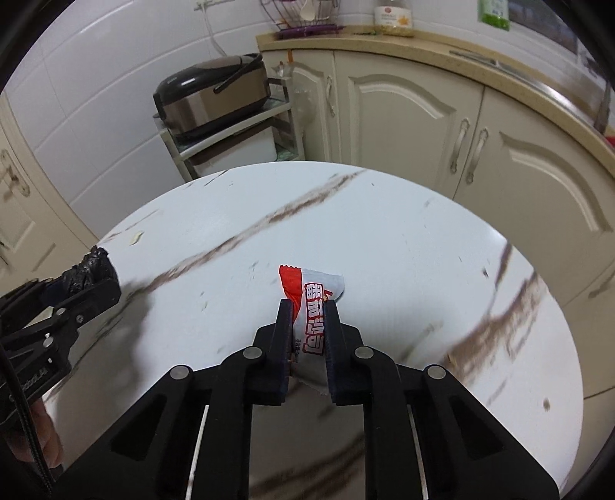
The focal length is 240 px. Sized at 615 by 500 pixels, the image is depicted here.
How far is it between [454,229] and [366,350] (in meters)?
0.14

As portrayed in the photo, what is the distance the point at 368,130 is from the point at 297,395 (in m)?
0.70

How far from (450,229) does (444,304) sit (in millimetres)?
65

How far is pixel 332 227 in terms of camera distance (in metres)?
0.18

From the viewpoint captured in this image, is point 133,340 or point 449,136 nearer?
point 133,340

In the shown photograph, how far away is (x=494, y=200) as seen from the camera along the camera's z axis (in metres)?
0.41

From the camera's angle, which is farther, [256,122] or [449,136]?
[256,122]

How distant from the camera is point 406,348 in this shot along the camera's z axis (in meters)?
0.12

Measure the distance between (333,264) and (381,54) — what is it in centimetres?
56.2

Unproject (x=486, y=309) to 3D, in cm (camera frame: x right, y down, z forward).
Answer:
(12.1, 4.1, 12.2)

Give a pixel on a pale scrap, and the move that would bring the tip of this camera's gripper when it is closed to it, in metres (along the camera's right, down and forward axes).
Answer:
[135, 237], offset (-0.188, -0.048, 0.084)

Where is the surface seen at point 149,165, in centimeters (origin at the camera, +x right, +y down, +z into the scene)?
(-65.1, -34.2, 79.1)

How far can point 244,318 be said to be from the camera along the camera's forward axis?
0.477ft

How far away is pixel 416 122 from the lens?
478 mm

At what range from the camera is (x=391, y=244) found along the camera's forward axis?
16.4 centimetres

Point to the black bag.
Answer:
(92, 265)

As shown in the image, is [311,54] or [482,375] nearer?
[482,375]

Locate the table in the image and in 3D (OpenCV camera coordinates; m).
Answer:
[384, 215], at (0.063, -0.025, 0.180)

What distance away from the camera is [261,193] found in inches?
8.50

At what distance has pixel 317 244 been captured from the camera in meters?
0.17
